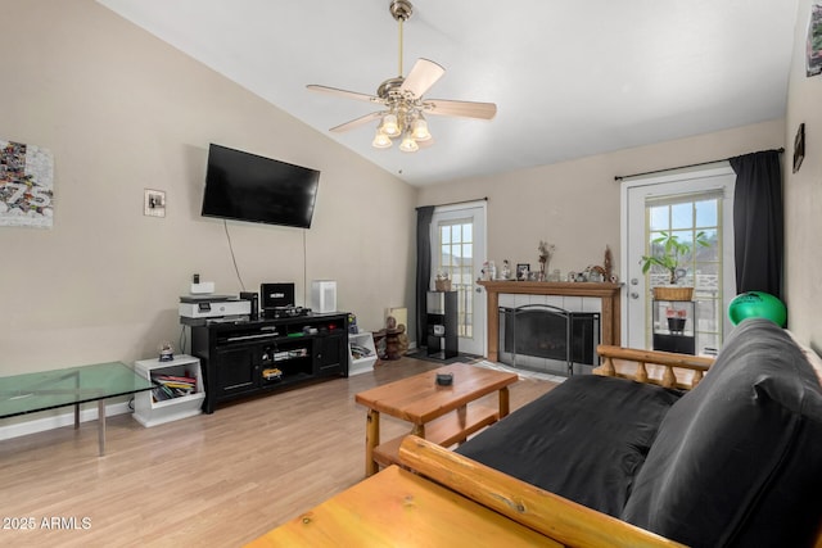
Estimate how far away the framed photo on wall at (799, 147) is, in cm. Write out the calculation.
Endpoints: (801, 123), (797, 171)
Physical size ≈ 23.8 cm
Size in pixels = √((801 - 797)² + (171 - 123)²) = 48 px
Focal length ≈ 380 px
Distance from the camera = focal length · physical size / size in pixels = 380 · 23.8 / 48 = 188.4 cm
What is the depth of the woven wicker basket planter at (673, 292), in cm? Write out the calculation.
Endpoints: (651, 292), (693, 293)
Physical size ≈ 36.1 cm
Size in pixels = √((693 - 651)² + (293 - 292)²) = 42 px
Distance from the camera = focal length · physical size / size in pixels = 380 · 36.1 / 42 = 326.6 cm
